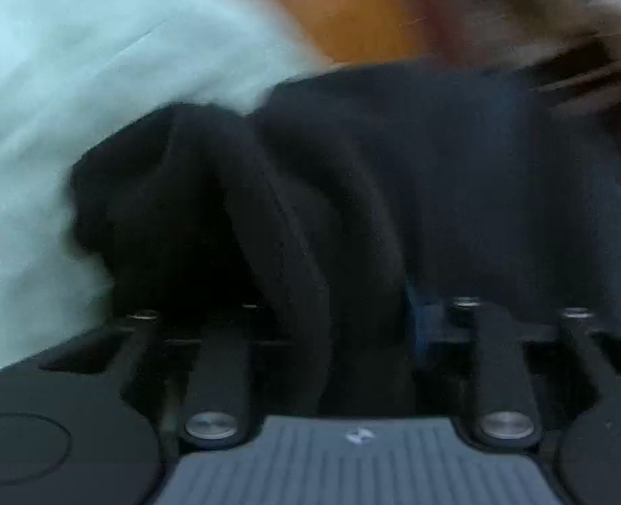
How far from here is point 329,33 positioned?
0.563 m

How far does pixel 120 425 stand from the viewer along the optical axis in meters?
0.068

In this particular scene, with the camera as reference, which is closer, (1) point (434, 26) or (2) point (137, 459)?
(2) point (137, 459)

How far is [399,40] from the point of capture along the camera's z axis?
802mm

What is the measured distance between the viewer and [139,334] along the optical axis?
0.093m

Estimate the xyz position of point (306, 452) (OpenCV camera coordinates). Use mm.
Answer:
(-1, 27, 65)

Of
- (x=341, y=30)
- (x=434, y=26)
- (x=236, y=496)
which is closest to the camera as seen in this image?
(x=236, y=496)

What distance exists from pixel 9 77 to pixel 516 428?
0.225 meters

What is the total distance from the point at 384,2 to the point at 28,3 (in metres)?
0.756

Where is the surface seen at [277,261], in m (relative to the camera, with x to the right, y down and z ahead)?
(-0.007, 0.002, 0.102)

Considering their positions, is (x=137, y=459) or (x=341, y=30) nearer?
(x=137, y=459)

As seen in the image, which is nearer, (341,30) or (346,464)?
(346,464)

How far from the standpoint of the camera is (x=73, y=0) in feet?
0.717

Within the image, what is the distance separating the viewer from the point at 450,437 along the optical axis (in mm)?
66

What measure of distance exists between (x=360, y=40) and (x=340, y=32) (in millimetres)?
61

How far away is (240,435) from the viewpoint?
0.068m

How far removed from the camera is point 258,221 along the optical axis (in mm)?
101

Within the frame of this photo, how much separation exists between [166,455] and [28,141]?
0.171 meters

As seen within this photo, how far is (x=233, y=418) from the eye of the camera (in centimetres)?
7.1

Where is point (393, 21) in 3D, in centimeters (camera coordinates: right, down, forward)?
(14.3, -40.7, 81.4)

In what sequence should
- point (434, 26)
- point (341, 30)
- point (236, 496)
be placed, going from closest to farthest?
1. point (236, 496)
2. point (341, 30)
3. point (434, 26)
